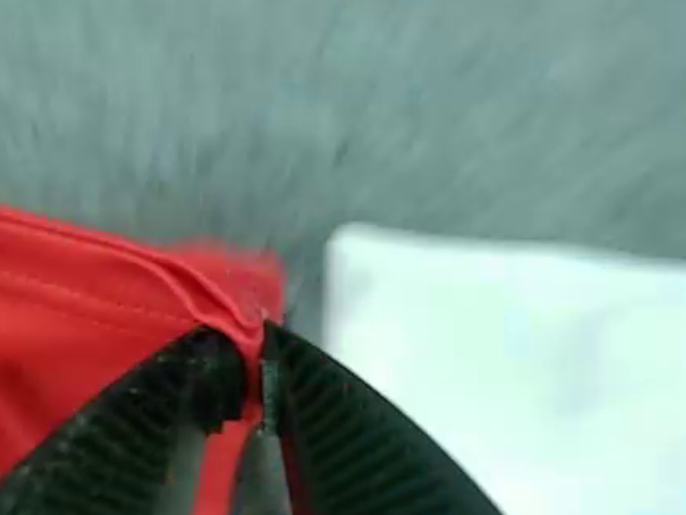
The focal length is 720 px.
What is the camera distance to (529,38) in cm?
25.6

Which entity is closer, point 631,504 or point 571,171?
point 631,504

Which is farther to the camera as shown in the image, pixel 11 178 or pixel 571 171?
pixel 571 171

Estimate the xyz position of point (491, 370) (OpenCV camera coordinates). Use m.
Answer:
(0.045, 0.034, 0.224)

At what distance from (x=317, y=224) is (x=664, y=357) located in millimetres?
116

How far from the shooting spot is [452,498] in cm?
9.1

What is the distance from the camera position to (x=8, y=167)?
8.81 inches

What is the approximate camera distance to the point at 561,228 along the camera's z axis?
25.5cm

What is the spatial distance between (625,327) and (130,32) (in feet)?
0.604

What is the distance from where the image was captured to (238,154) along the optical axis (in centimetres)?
23.7

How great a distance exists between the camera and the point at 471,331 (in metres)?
0.224

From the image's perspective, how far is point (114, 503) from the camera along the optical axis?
88 mm

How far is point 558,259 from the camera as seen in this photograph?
0.234 m

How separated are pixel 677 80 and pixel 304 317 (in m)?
0.158

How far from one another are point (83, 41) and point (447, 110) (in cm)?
12.4

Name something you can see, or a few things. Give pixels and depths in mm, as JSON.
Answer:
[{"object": "folded white shirt", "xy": [555, 401], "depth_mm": 226}]

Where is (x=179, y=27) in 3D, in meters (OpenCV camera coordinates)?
(-0.054, -0.076, 0.235)
